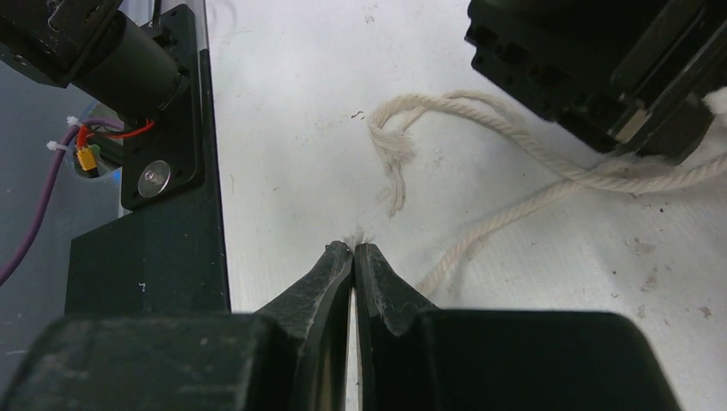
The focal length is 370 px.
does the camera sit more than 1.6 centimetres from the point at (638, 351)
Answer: yes
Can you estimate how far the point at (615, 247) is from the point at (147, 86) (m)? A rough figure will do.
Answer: about 0.31 metres
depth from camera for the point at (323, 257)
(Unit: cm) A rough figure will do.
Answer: about 12 centimetres
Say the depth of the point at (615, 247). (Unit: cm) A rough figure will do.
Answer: about 17 centimetres
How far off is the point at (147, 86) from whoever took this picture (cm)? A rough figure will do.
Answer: about 27 centimetres
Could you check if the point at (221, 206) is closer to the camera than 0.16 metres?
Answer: no
